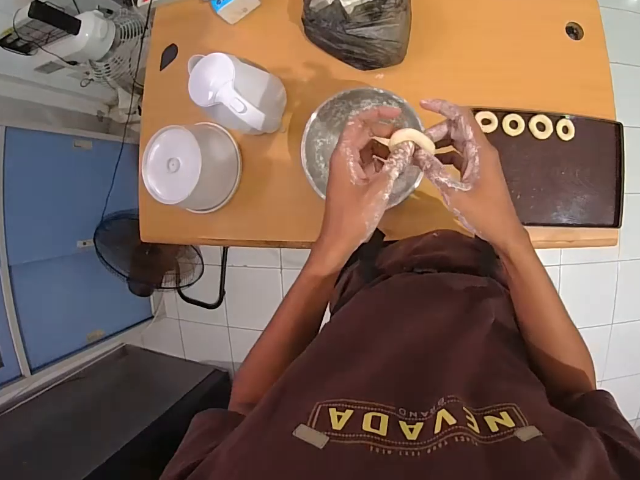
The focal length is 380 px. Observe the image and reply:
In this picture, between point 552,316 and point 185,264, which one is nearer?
point 552,316

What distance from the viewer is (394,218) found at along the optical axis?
78.4 cm

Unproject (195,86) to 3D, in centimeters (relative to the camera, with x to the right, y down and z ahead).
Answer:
(-24.0, -27.8, 63.4)

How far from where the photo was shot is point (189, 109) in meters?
0.878

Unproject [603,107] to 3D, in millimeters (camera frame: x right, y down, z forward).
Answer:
(614, -282, 611)

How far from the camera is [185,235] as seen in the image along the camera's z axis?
928mm

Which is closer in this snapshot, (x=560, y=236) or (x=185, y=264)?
(x=560, y=236)

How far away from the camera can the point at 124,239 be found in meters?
1.383

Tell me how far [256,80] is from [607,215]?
31.19 inches

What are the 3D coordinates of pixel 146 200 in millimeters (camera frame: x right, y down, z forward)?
(-461, -95, 916)

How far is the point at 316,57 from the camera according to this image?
788 mm

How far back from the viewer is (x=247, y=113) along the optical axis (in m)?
0.621

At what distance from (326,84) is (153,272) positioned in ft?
3.704

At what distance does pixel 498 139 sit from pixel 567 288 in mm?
1002

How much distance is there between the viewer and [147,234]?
93.9 centimetres

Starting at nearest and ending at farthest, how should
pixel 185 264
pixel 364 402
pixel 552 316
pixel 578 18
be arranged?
pixel 364 402 < pixel 552 316 < pixel 578 18 < pixel 185 264

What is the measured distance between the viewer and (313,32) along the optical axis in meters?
0.720

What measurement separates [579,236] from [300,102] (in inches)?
26.92

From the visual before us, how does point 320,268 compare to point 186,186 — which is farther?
point 186,186

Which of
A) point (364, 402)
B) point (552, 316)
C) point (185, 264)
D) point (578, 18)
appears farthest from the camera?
point (185, 264)

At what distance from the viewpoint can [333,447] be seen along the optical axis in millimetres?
223

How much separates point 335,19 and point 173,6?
1.677ft

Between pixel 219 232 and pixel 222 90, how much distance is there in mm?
375
